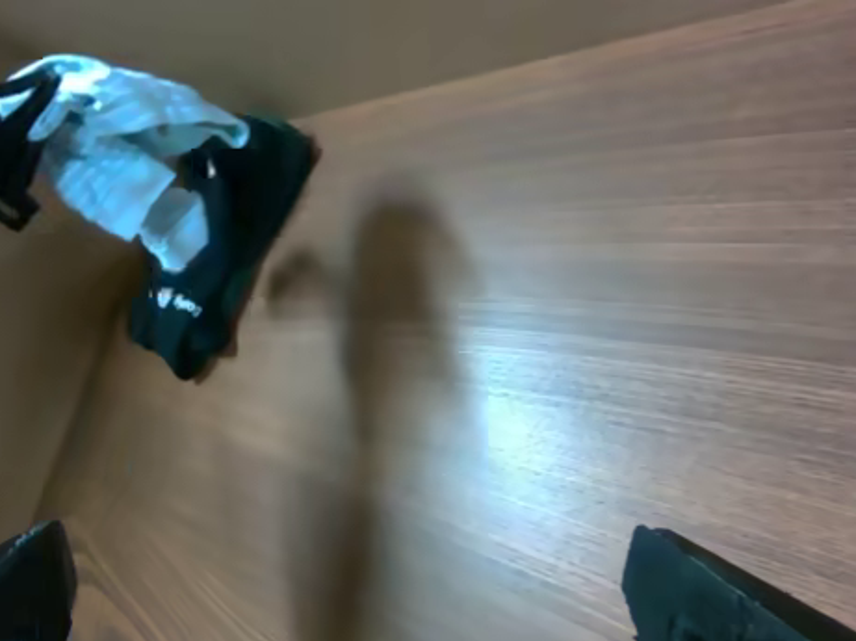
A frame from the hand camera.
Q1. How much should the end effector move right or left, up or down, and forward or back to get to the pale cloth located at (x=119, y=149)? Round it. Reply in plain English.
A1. 18 cm left, 1 cm up and 38 cm forward from the fingertips.

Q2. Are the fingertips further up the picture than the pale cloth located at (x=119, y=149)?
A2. No.

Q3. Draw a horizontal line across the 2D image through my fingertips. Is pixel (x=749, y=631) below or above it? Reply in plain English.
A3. Pixel (x=749, y=631) appears below the fingertips in the 2D image.

